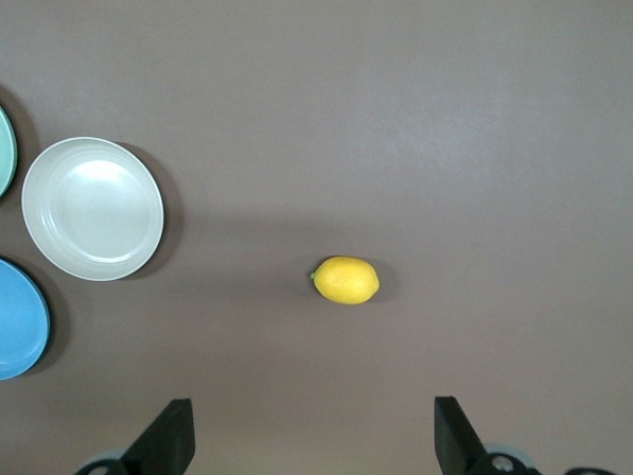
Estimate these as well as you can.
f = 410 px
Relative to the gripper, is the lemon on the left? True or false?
false

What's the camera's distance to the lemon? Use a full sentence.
The photo places the lemon at a depth of 21 inches.

